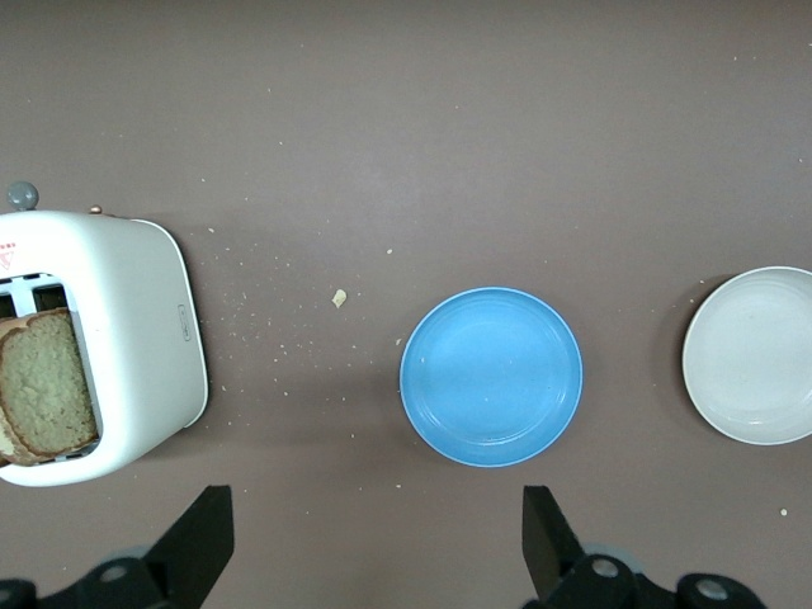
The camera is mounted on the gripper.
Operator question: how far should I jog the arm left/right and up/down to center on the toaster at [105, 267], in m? It needs 0.235 meters to the left and 0.076 meters up.
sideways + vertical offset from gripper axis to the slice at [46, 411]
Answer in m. Aligning the claw with the slice at [46, 411] in the tool frame takes 0.283 meters to the left and 0.040 meters down.
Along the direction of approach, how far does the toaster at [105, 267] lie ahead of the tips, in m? 0.236 meters more.
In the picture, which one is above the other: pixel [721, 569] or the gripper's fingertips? In the picture, the gripper's fingertips are above pixel [721, 569].
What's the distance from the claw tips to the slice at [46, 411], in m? approx 0.364 meters
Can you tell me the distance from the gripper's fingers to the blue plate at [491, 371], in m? 0.399 meters, roughly.
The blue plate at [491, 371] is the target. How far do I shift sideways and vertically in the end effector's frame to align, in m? In the gripper frame, pointing the fingers straight at the blue plate at [491, 371] calls for a shift of 0.101 meters to the right and 0.040 meters down.
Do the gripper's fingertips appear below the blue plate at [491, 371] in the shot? Yes.
